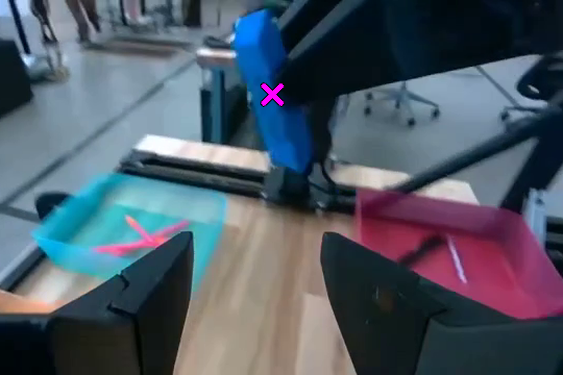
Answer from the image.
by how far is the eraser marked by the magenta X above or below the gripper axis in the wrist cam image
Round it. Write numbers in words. five centimetres up
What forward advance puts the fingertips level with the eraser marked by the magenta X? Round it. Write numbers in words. two centimetres
